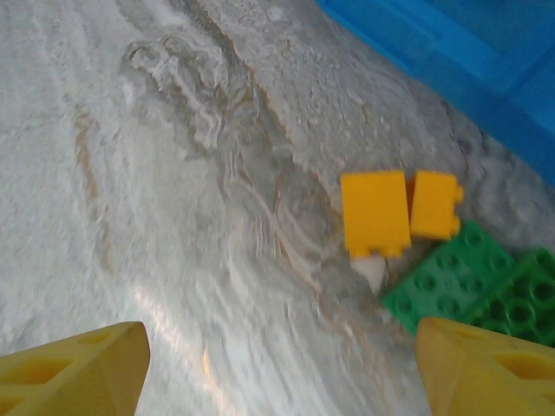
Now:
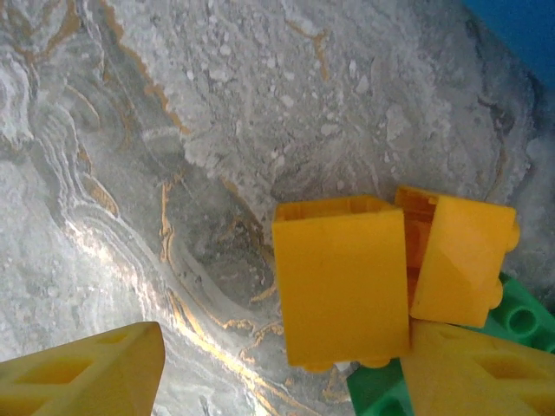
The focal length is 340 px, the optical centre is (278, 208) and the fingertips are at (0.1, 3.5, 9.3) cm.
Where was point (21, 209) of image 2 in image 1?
[203, 182]
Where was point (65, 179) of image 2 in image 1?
[229, 168]
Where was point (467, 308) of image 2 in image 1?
[437, 221]
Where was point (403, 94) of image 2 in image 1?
[409, 133]
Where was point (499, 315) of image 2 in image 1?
[461, 237]
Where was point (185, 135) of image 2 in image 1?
[293, 149]
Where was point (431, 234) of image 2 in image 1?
[417, 184]
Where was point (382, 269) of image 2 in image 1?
[394, 199]
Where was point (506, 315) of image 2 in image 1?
[465, 236]
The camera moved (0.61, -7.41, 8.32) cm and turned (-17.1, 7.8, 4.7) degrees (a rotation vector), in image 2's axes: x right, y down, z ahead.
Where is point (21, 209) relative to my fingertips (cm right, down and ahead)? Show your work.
Same point in image 1: (203, 182)
Lens distortion: small
Without the rotation = (203, 182) rotated by (17.1, -7.8, -4.7) degrees = (138, 80)
Shift in y = 80 − 209 = -129 px
Pixels from centre = 80 − 208 = -128 px
Depth = (focal length × move down − pixels from centre × move ahead) ÷ shift = (340 × (-7.41) − (-128) × 8.32) ÷ (-129) = (-2519.4 − (-1064.96)) ÷ (-129) = -1454.44 ÷ (-129) = 11.3 cm
Right of the camera ≈ -8.7 cm
Down from the camera ≈ 0.0 cm
Offset = (right, down, depth) − fingertips = (-8.7, 0.0, 11.3) − (0.1, 3.5, 9.3) = (-8.8, -3.5, 2.0) cm
Is that point where the fingertips would close? no
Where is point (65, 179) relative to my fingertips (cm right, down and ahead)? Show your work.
Same point in image 1: (229, 168)
Lens distortion: small
Without the rotation = (229, 168) rotated by (17.1, -7.8, -4.7) degrees = (166, 62)
Shift in y = 62 − 179 = -117 px
Pixels from centre = 62 − 208 = -146 px
Depth = (focal length × move down − pixels from centre × move ahead) ÷ shift = (340 × (-7.41) − (-146) × 8.32) ÷ (-117) = (-2519.4 − (-1214.72)) ÷ (-117) = -1304.68 ÷ (-117) = 11.2 cm
Right of the camera = (x − centre x) × depth ÷ focal length = (65 − 278) × 11.2 ÷ 340 = -7.0 cm
Down from the camera = (y − centre y) × depth ÷ focal length = (179 − 208) × 11.2 ÷ 340 = -1.0 cm
Offset = (right, down, depth) − fingertips = (-7.0, -1.0, 11.2) − (0.1, 3.5, 9.3) = (-7.1, -4.5, 1.9) cm
Is that point where the fingertips would close? no
